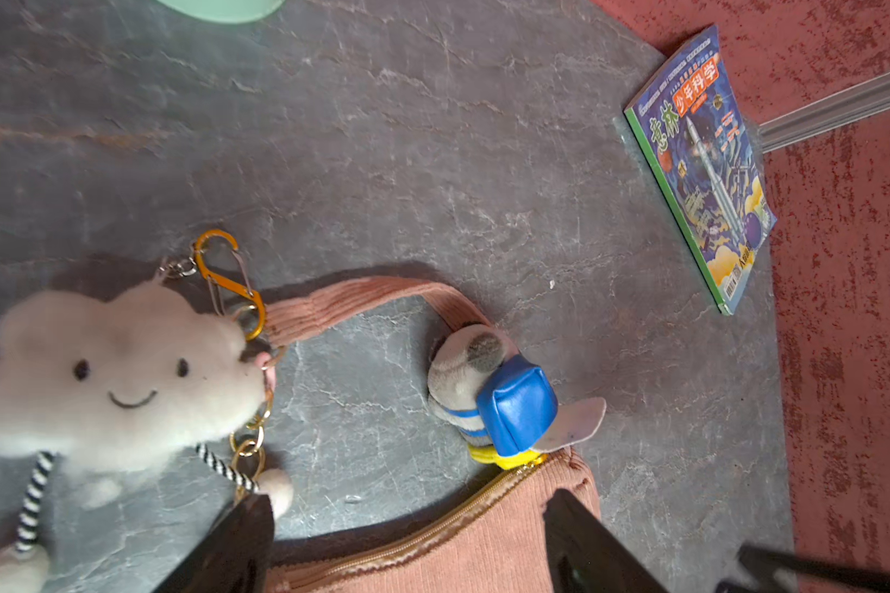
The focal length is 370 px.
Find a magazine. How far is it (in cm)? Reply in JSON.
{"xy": [684, 115], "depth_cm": 42.0}
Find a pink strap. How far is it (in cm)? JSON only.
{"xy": [300, 319], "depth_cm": 19.7}
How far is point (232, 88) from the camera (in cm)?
19.9
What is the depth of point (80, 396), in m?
0.135
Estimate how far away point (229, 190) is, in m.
0.194
